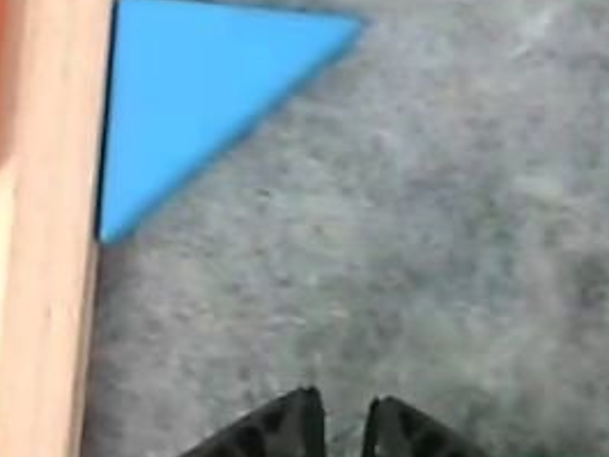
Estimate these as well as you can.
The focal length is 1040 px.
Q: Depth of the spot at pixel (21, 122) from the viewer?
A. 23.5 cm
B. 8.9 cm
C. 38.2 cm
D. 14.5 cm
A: D
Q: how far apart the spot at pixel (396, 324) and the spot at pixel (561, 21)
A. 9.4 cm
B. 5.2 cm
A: B
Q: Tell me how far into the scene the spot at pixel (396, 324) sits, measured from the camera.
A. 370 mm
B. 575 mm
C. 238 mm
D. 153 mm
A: D
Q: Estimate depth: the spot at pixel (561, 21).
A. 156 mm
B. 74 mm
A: A
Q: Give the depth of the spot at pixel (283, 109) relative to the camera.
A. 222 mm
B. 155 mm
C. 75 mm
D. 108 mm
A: B
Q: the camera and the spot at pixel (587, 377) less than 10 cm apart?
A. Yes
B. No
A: B
